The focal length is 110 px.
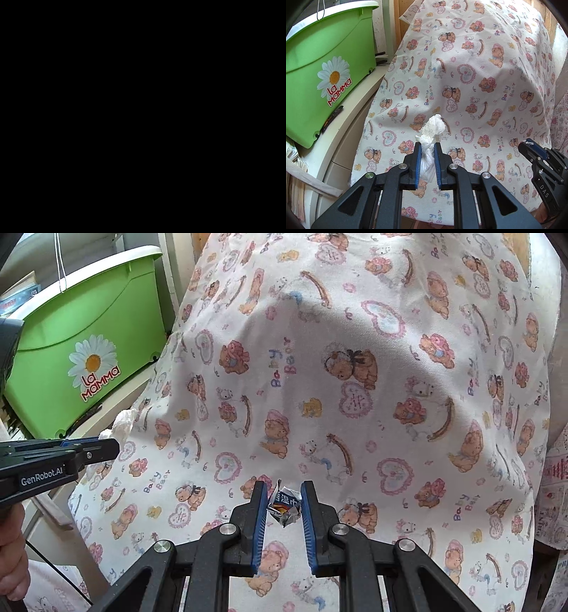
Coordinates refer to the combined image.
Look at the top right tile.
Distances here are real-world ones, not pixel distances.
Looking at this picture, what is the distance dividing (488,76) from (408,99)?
0.166 metres

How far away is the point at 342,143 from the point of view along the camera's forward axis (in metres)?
0.218

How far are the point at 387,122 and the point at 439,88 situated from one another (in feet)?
0.413

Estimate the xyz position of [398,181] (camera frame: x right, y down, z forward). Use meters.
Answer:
(-0.019, 0.042, 0.061)

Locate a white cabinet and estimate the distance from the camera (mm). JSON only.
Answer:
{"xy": [344, 133], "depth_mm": 227}

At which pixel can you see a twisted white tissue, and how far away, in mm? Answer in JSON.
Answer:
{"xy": [431, 137], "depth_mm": 118}

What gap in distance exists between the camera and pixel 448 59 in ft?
0.553

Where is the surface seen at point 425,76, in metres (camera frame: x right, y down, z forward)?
(-0.002, -0.085, 0.212)

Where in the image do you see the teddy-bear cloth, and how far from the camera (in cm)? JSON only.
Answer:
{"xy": [462, 79], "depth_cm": 17.6}

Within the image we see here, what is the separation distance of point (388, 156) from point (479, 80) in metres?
0.218

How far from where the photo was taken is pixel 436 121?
12.3 cm

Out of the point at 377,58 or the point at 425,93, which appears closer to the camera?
the point at 425,93

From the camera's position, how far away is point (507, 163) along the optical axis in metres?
0.174

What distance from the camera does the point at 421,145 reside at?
11.6cm

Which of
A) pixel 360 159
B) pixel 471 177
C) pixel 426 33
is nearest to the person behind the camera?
pixel 471 177

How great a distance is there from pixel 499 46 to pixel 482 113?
138mm

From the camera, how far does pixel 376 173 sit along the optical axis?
0.548 feet

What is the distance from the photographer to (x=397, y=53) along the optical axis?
0.249 m

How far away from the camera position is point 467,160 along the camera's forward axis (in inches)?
7.38

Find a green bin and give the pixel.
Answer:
(321, 70)

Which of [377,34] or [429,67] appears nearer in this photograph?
[429,67]
